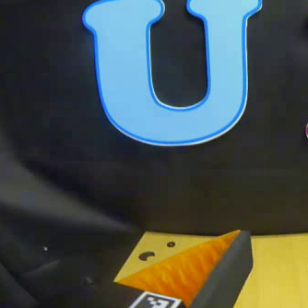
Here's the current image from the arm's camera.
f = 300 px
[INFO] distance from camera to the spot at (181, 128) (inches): 21.3
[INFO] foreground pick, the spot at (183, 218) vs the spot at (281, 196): spot at (281, 196)
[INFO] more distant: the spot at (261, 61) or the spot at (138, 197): spot at (138, 197)
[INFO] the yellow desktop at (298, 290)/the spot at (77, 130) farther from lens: spot at (77, 130)
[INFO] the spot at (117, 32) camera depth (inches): 19.7
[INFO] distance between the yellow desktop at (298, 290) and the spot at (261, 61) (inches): 20.0
